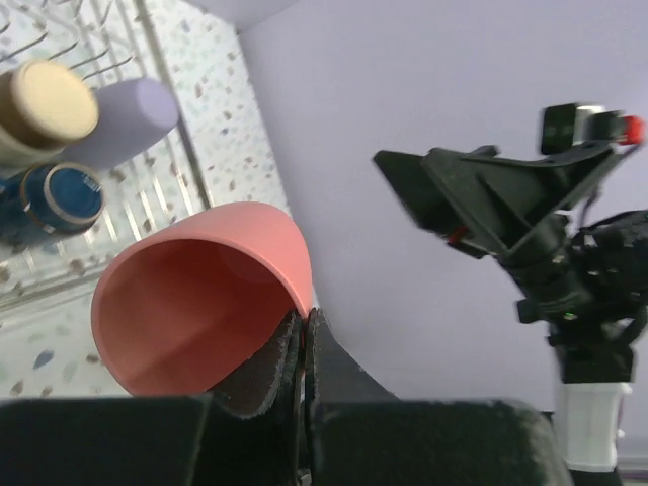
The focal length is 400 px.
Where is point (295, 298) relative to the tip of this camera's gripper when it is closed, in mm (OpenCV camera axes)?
(-3, -8, -20)

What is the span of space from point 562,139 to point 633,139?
0.160 ft

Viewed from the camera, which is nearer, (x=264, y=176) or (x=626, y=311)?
(x=626, y=311)

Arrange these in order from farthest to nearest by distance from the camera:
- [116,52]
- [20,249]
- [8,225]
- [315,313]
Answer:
[116,52]
[20,249]
[8,225]
[315,313]

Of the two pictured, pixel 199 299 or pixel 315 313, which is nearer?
pixel 315 313

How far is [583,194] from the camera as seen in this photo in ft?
0.818

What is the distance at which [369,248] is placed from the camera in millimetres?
853

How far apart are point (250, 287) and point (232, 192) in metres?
0.512

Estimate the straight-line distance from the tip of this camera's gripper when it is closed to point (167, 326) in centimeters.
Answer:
6.5

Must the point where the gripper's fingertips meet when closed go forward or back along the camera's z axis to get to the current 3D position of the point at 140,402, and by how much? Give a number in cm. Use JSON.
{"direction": "back", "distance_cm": 11.5}

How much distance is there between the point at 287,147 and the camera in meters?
0.879

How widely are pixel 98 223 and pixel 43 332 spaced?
0.440 ft

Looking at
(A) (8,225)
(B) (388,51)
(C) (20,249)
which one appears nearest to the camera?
(A) (8,225)

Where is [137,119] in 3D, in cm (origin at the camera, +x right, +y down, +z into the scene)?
(-18.5, -12.1, 37.4)

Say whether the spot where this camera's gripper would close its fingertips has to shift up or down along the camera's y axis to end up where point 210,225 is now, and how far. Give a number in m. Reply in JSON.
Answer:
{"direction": "up", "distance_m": 0.032}

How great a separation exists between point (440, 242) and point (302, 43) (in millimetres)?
504

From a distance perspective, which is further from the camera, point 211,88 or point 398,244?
point 398,244

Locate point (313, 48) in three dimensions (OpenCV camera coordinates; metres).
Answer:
(-0.036, -0.411, 0.814)

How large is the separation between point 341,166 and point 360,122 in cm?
9.9

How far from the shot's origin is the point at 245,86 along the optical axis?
2.652 ft

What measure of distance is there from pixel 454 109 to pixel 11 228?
0.688 meters

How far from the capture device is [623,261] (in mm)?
306

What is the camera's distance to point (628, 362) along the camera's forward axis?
1.130ft

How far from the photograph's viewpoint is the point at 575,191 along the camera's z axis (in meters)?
0.248

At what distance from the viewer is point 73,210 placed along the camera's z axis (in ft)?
1.039

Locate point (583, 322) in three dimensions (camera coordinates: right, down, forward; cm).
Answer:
(22.0, 6.6, 33.9)

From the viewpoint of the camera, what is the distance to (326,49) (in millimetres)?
804
